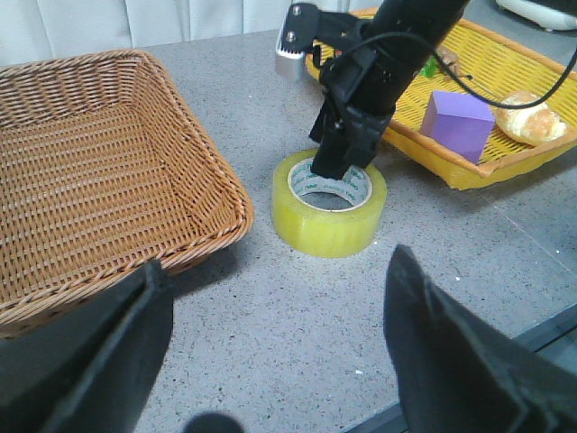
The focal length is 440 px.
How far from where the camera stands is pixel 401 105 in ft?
2.04

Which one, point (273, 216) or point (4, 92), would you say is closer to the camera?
point (273, 216)

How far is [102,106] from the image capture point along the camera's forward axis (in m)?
0.55

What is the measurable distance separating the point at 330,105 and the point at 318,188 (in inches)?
4.84

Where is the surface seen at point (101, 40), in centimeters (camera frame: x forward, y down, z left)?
(67.3, -23.6, 28.3)

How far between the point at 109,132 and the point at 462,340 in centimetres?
51.1

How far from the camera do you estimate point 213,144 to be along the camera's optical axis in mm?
425

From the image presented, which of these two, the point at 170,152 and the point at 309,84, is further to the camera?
the point at 309,84

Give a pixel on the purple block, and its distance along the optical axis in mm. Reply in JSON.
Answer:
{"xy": [458, 124], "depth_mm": 475}

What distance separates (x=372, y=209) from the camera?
0.40 metres

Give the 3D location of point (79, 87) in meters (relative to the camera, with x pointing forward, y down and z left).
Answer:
(0.531, -0.129, 0.250)

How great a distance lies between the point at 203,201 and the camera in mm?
414

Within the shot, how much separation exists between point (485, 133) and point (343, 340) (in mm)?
275

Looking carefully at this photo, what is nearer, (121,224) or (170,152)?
(121,224)

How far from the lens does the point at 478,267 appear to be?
42.3cm

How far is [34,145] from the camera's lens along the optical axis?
491 mm

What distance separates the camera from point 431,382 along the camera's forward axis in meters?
0.09

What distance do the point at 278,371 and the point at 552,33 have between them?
863mm
